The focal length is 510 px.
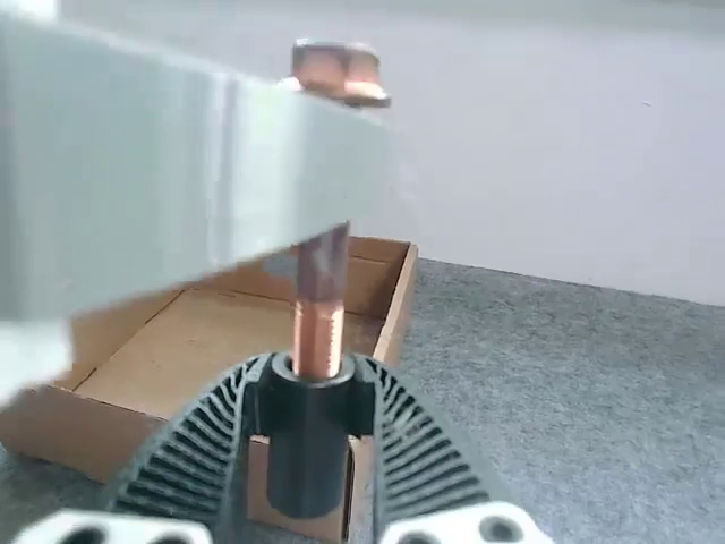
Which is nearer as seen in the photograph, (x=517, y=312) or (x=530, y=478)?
(x=530, y=478)

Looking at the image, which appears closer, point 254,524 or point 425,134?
point 254,524

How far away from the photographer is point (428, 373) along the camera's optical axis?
1.109ft

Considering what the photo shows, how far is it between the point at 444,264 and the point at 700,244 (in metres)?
0.201

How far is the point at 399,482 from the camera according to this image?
84 mm

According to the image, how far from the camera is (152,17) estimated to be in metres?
0.445

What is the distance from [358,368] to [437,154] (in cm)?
34.5

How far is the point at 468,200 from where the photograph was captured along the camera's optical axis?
444 mm

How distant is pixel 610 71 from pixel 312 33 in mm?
227

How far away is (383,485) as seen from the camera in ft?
0.276

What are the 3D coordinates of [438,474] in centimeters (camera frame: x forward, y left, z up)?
(8.5, -1.4, -3.5)

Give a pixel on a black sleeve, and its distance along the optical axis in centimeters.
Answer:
[305, 447], 10.9 centimeters

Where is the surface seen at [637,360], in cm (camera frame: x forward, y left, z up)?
(35.8, -19.5, -6.8)

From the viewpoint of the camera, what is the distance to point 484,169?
429mm

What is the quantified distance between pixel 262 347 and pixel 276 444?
9.56 inches

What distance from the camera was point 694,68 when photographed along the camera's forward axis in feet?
1.180

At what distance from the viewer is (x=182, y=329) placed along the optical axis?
36.3 cm

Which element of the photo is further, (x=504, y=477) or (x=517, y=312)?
(x=517, y=312)
